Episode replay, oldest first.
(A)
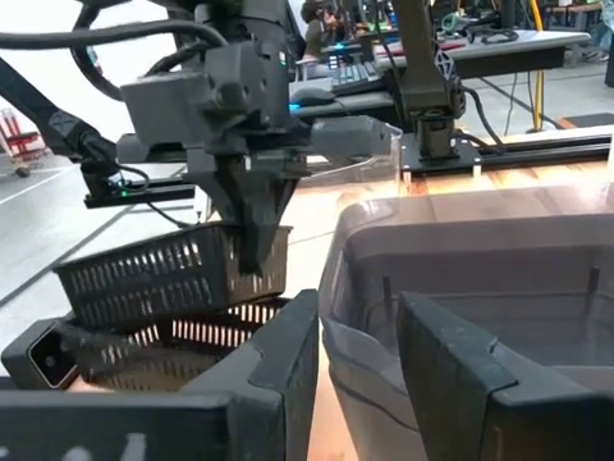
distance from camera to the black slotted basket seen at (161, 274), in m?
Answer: 0.283
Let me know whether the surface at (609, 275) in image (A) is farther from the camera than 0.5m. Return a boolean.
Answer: false
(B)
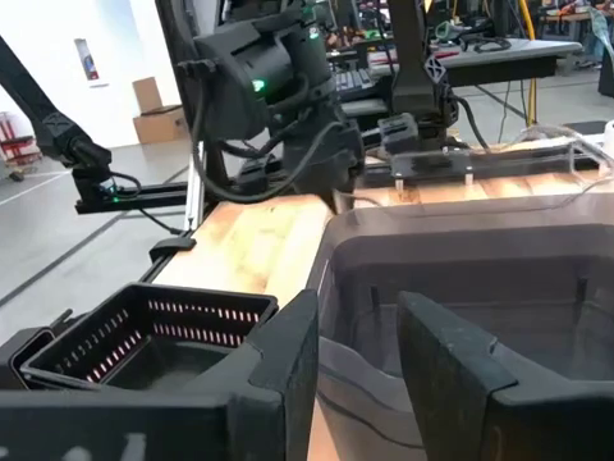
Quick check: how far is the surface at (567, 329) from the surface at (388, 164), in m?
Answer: 0.441
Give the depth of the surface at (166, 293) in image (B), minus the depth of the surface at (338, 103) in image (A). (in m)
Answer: -0.637
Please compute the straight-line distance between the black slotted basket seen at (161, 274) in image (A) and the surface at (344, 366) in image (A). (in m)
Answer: 0.154
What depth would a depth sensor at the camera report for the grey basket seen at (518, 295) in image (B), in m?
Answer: 0.284
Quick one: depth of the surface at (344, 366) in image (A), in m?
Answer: 0.183
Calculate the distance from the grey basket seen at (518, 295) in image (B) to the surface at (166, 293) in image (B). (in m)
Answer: 0.278
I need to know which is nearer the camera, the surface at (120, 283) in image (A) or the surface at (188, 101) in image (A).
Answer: surface at (188, 101) in image (A)
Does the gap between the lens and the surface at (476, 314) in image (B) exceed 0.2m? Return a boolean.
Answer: true
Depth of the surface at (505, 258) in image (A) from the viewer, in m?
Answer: 0.282
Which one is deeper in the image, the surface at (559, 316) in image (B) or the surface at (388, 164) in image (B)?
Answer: surface at (388, 164) in image (B)
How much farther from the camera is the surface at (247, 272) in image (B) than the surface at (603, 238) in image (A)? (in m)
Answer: 0.224
